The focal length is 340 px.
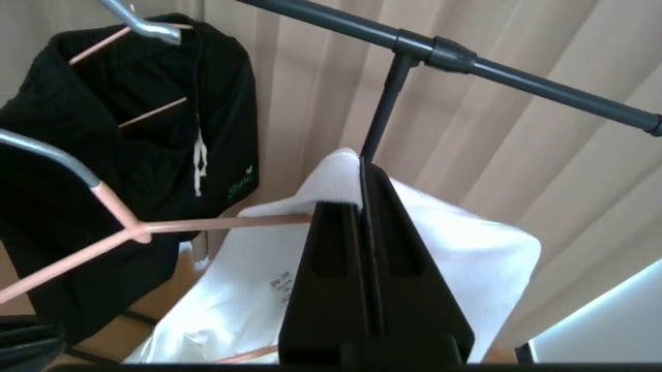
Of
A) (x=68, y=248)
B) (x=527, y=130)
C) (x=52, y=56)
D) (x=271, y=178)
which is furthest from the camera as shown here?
(x=271, y=178)

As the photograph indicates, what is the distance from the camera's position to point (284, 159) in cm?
99.9

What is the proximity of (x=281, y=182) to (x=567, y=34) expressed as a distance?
787mm

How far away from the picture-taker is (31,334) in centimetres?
20.1

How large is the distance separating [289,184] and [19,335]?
0.86 meters

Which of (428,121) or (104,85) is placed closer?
(104,85)

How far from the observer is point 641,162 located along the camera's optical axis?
2.576 feet

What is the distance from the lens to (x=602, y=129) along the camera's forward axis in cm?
74.9

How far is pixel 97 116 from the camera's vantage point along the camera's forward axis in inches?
17.74

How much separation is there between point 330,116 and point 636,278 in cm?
109.0

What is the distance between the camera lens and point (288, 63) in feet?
2.62

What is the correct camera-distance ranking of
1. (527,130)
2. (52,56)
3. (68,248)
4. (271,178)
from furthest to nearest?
(271,178) → (527,130) → (68,248) → (52,56)

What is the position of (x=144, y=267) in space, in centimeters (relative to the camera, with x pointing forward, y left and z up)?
(67.5, 37.3, -16.2)

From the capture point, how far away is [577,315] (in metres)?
1.22

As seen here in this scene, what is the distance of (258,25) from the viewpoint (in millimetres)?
738

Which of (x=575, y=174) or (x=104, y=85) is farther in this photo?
(x=575, y=174)

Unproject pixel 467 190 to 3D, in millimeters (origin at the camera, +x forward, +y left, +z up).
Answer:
(955, -392, -10)

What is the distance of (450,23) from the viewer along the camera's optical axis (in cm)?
67.4

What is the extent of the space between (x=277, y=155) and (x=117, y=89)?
535mm

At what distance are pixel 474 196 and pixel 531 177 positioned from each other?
15.2cm

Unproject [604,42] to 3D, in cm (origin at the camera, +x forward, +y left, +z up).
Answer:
(62.6, -51.9, 27.3)

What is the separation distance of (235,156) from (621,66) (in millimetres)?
780

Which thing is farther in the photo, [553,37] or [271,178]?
[271,178]
